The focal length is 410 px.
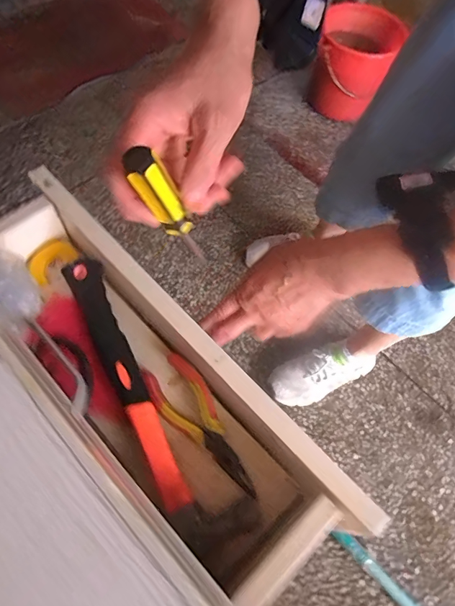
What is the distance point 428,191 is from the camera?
34.2 centimetres

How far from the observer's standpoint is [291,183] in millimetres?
1238

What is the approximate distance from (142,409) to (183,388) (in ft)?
0.156

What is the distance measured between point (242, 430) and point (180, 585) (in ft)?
0.926

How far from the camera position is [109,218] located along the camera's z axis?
1.149 metres

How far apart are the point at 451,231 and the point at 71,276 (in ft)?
1.226

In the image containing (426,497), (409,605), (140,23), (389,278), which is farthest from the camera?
(140,23)

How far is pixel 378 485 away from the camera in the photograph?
0.877 meters

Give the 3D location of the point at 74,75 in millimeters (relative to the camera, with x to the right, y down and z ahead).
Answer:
(-603, -898, 1602)

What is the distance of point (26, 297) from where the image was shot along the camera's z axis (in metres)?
0.412

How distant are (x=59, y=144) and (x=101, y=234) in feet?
3.251

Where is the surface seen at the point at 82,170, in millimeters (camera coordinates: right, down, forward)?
(-444, -407, 1245)

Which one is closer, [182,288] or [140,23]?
[182,288]

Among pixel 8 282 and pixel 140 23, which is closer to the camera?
pixel 8 282

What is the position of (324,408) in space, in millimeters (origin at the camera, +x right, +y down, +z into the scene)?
(226, 247, 950)

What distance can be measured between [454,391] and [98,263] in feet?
2.999

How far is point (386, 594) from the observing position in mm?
783

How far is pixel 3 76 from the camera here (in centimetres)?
149.5

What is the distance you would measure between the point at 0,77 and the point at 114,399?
158.3 centimetres

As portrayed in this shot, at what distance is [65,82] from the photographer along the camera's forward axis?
5.171ft

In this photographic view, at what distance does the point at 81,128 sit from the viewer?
1.323m

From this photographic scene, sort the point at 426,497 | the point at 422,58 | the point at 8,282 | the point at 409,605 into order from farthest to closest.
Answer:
the point at 426,497 → the point at 409,605 → the point at 422,58 → the point at 8,282

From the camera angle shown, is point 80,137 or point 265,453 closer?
point 265,453
